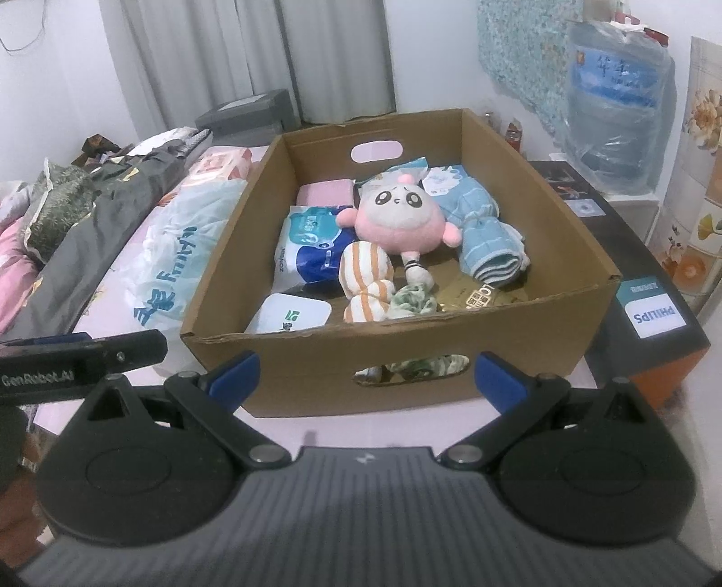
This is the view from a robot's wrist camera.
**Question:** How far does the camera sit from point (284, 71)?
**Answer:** Roughly 2.11 m

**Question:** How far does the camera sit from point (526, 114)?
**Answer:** Roughly 1.42 m

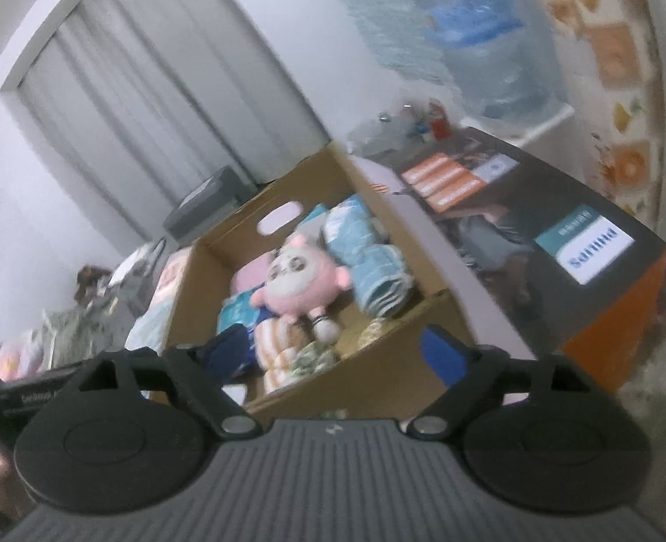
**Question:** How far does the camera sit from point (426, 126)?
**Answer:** Roughly 1.66 m

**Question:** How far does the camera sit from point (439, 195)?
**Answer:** Roughly 0.53 m

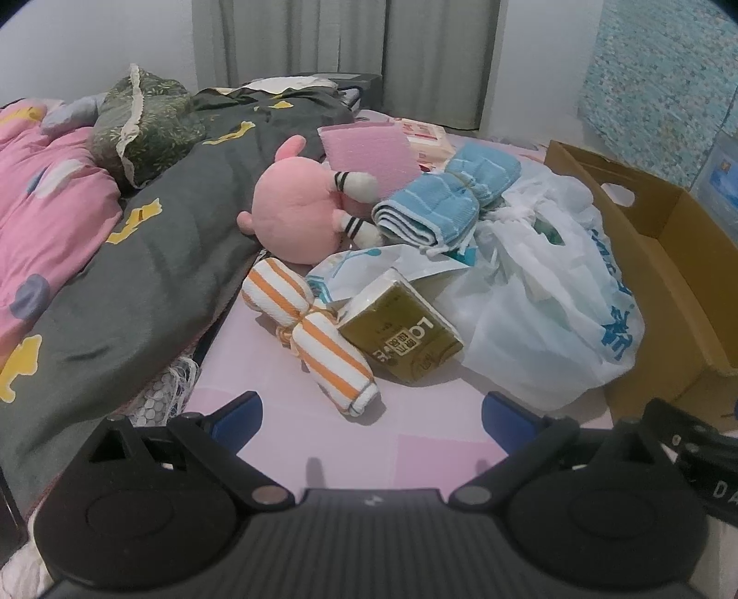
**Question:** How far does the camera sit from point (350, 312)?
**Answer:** Roughly 0.23 m

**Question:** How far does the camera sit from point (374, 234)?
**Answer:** Roughly 0.28 m

